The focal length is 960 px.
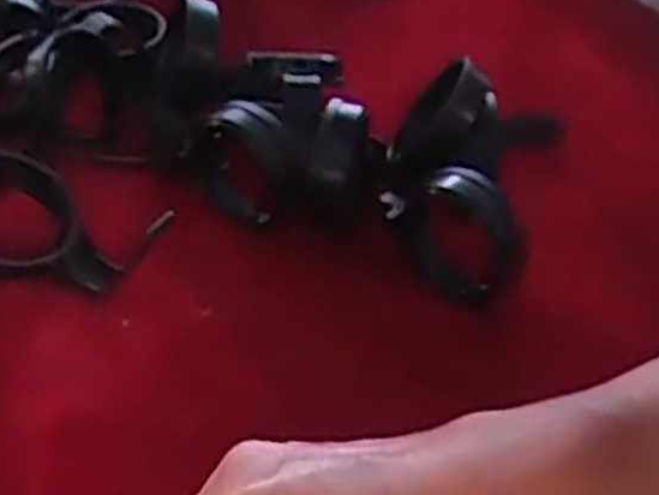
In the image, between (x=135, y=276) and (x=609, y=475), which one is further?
(x=135, y=276)

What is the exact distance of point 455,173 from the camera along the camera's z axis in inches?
19.03

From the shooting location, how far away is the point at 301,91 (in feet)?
1.977

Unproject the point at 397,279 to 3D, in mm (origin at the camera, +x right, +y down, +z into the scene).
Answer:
(40, 19, 559)

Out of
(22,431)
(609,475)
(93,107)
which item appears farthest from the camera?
(93,107)

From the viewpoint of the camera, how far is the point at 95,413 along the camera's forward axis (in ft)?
1.429

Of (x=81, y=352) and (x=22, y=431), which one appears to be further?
(x=81, y=352)

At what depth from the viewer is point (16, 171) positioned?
0.522 metres

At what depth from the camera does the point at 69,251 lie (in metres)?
0.495

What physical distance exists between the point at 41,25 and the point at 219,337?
0.291 m

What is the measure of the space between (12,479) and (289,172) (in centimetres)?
22.2

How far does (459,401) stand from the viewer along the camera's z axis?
57.4 centimetres

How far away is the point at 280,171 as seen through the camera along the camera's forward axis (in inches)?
21.00

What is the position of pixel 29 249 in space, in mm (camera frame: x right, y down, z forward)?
(-168, 1, 542)

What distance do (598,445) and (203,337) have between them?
23.3 centimetres

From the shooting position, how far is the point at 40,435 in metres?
0.422

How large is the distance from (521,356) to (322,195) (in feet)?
0.504

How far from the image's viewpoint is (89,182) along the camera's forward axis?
56.8cm

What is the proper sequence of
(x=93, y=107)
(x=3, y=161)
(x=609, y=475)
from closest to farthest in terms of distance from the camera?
(x=609, y=475)
(x=3, y=161)
(x=93, y=107)

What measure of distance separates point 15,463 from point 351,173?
236 mm

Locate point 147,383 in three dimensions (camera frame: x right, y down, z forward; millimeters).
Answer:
(-87, 65, 454)

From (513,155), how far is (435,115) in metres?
0.069

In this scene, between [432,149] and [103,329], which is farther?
[432,149]
